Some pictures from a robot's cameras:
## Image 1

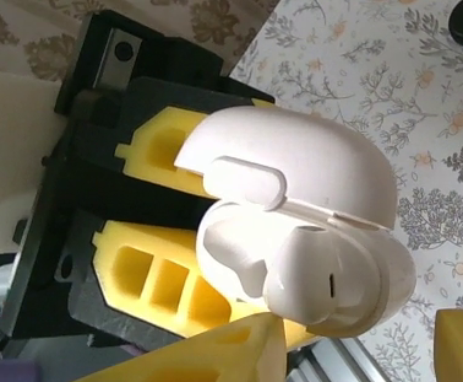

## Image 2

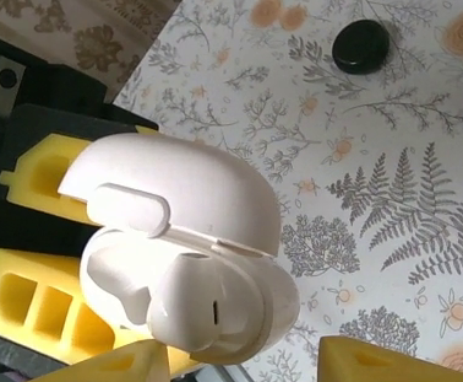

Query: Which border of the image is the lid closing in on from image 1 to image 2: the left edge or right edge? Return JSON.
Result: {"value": "left edge"}
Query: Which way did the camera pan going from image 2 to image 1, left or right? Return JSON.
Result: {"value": "left"}
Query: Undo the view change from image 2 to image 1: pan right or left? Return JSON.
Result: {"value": "right"}
